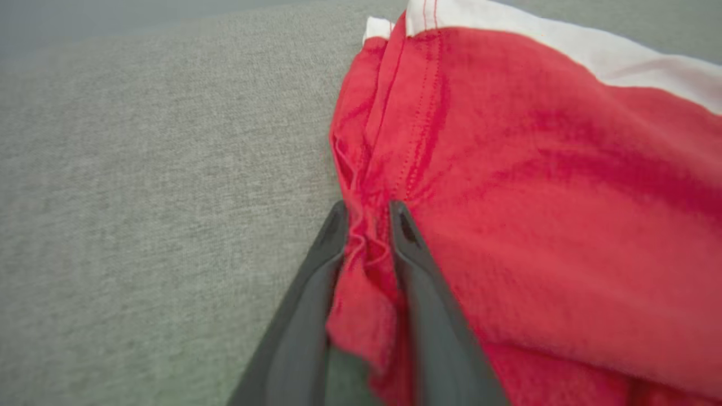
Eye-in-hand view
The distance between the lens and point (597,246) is 3.1 inches.
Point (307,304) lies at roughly 2.5 inches from the camera.
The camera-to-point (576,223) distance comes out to 3.2 inches.
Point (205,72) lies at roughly 5.0 inches from the camera.
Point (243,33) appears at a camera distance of 5.8 inches.
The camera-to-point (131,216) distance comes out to 3.4 inches.
